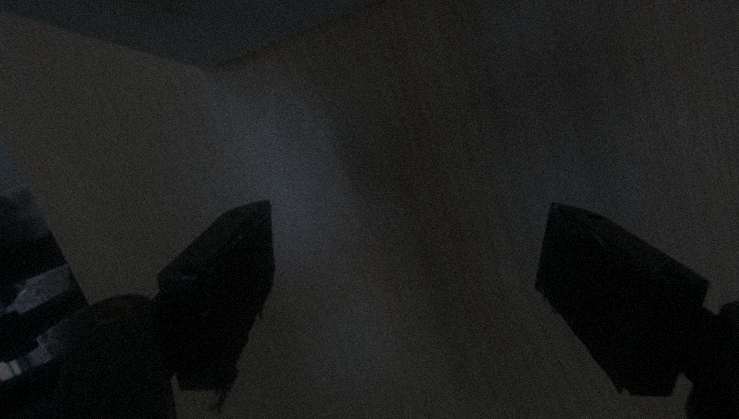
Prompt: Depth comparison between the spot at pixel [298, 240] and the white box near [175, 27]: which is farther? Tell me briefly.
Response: The more distant is the spot at pixel [298, 240].

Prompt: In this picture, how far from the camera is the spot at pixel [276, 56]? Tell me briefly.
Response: Looks like 0.157 m.

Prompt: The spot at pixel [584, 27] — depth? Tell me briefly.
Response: Approximately 0.148 m.

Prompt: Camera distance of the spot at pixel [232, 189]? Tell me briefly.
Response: The camera is 0.169 m from the spot at pixel [232, 189].

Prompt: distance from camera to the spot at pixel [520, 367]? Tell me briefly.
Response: Looks like 0.180 m.

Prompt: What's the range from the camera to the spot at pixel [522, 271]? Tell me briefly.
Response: 0.170 m, roughly.

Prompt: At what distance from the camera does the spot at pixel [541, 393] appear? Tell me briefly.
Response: 0.182 m.

